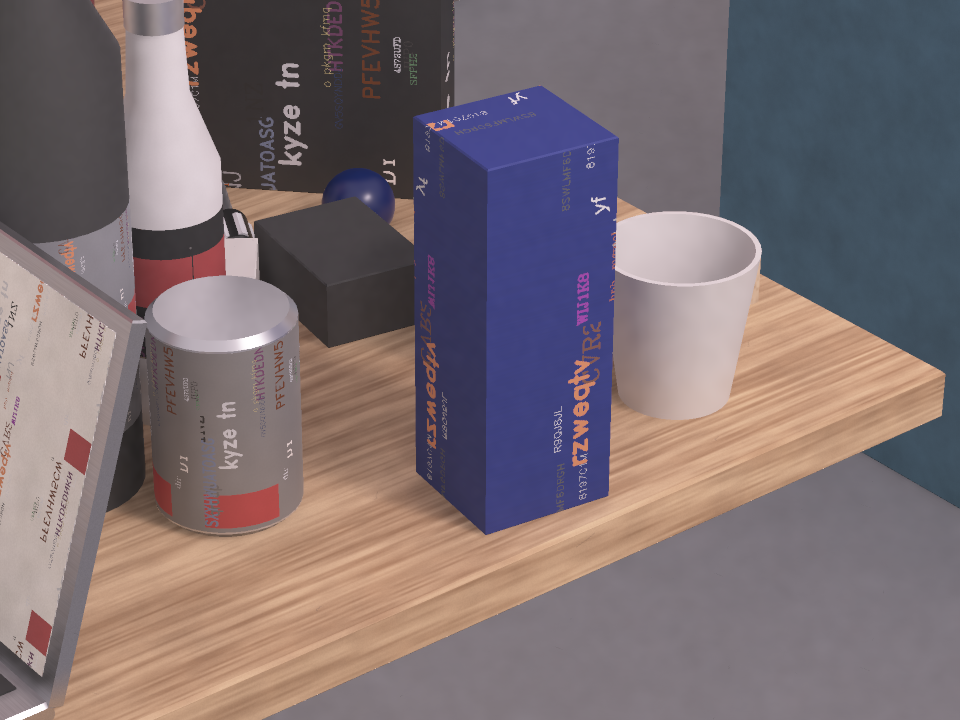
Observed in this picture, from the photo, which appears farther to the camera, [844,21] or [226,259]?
[844,21]

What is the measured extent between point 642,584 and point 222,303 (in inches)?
60.86

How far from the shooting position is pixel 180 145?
4.911 feet

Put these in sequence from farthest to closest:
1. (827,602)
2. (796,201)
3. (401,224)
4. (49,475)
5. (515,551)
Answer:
(796,201) → (827,602) → (401,224) → (515,551) → (49,475)

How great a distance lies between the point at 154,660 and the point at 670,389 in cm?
33.0

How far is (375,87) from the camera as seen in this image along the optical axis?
1765mm

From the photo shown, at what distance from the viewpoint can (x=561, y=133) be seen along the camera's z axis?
1.412 meters

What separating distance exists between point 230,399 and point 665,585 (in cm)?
156.1

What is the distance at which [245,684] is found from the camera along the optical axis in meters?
1.374

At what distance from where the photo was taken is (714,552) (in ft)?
9.848

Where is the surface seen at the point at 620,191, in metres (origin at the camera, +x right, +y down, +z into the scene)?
(0.173, -0.208, 3.712)

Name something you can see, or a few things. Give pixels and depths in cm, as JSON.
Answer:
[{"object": "box", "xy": [514, 305], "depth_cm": 142.1}]

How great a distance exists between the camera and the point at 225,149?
1.799 metres

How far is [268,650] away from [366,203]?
0.403 m

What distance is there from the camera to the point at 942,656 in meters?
2.846

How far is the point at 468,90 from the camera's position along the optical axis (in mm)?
3973

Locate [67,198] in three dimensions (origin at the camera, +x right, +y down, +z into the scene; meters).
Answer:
(-0.192, -0.075, 1.402)

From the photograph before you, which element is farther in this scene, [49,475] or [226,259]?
[226,259]
